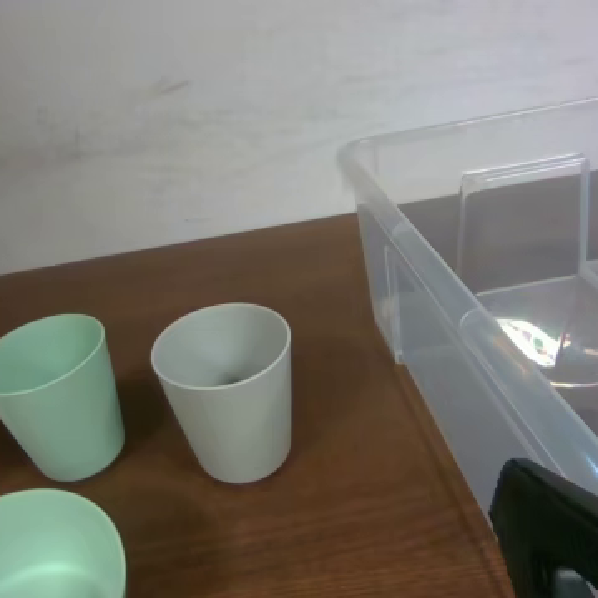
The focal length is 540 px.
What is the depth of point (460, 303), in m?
0.199
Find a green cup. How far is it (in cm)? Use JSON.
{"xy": [47, 387], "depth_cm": 28.5}
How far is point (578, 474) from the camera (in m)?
0.134
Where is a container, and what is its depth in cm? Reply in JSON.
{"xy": [567, 218], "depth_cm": 40.7}
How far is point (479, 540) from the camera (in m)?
0.260
